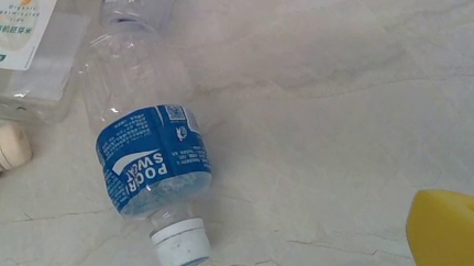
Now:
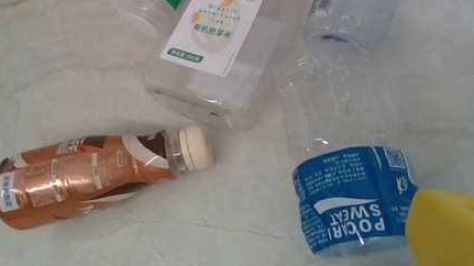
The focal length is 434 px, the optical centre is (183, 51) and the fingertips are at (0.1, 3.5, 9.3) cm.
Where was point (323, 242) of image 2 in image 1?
[124, 199]
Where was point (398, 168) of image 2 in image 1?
[178, 120]
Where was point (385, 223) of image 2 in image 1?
[167, 167]
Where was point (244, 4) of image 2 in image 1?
[42, 1]
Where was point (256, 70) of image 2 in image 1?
[61, 62]
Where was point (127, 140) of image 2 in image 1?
out of view
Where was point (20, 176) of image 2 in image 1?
out of view
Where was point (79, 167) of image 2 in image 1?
out of view
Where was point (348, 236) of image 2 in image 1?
[139, 187]
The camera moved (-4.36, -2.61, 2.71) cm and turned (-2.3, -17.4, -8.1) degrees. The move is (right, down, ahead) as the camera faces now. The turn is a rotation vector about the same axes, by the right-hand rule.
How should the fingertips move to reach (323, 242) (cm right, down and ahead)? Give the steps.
In image 1: (124, 199)
Lens distortion: small
Corrected for the turn = (124, 199) rotated by (2.3, 17.4, 8.1) degrees = (237, 179)
Shift in x = 237 - 323 = -86 px
Pixels from centre = 237 - 183 = 54 px
Depth = (focal length * move right - pixels from centre * move ahead) / shift = (434 * (-4.36) - 54 * 2.71) / (-86) = (-1892.24 - 146.34) / (-86) = -2038.58 / (-86) = 23.7 cm
Right of the camera = (x - centre x) * depth / focal length = (323 - 183) * 23.7 / 434 = 7.6 cm
Down from the camera = (y - centre y) * depth / focal length = (242 - 51) * 23.7 / 434 = 10.4 cm
Offset = (right, down, depth) - fingertips = (7.6, 10.4, 23.7) - (0.1, 3.5, 9.3) = (7.5, 6.9, 14.4) cm
Between the fingers? no
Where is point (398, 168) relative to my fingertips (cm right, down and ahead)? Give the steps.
In image 1: (178, 120)
Lens distortion: small
Corrected for the turn = (178, 120) rotated by (2.3, 17.4, 8.1) degrees = (304, 113)
Shift in x = 304 - 398 = -94 px
Pixels from centre = 304 - 183 = 121 px
Depth = (focal length * move right - pixels from centre * move ahead) / shift = (434 * (-4.36) - 121 * 2.71) / (-94) = (-1892.24 - 327.91) / (-94) = -2220.15 / (-94) = 23.6 cm
Right of the camera = (x - centre x) * depth / focal length = (398 - 183) * 23.6 / 434 = 11.7 cm
Down from the camera = (y - centre y) * depth / focal length = (168 - 51) * 23.6 / 434 = 6.4 cm
Offset = (right, down, depth) - fingertips = (11.7, 6.4, 23.6) - (0.1, 3.5, 9.3) = (11.6, 2.9, 14.3) cm
Between the fingers? no
